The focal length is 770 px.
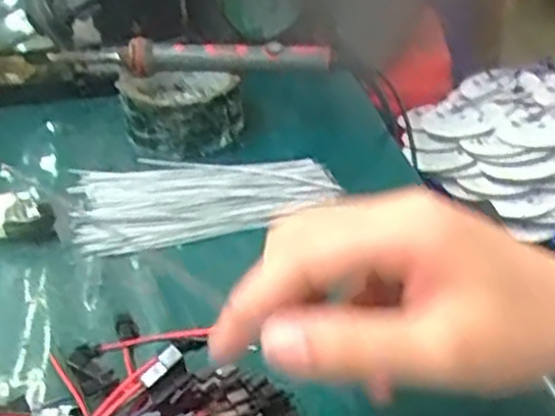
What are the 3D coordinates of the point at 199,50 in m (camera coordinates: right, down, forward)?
(-0.053, -0.108, 0.527)

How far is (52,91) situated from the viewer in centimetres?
60.1

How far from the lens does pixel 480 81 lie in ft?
4.084

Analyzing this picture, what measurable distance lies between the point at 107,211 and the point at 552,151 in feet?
2.498

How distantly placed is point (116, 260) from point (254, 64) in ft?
0.592

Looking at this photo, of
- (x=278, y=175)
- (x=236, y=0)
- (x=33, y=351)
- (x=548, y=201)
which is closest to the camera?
(x=33, y=351)

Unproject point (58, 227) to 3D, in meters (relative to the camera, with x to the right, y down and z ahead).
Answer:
(-0.127, 0.012, 0.443)

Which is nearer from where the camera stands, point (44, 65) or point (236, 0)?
point (44, 65)

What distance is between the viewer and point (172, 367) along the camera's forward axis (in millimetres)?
294

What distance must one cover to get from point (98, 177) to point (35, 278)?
0.099m

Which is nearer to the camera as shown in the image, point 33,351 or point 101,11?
point 33,351

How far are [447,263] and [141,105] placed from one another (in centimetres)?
31.3

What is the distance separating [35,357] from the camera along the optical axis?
0.364 metres

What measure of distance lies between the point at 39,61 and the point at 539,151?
691 mm

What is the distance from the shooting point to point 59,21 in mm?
588

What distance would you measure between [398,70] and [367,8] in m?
0.168

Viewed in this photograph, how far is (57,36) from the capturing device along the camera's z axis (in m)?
0.602

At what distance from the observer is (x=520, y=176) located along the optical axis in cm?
104.8

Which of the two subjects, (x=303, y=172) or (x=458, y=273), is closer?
(x=458, y=273)

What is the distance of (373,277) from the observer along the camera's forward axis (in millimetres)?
254

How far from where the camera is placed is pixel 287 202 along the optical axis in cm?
46.3

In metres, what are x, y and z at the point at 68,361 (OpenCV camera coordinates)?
(-0.095, 0.070, 0.348)

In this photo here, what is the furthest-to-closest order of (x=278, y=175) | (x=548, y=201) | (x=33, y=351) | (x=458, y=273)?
(x=548, y=201) → (x=278, y=175) → (x=33, y=351) → (x=458, y=273)
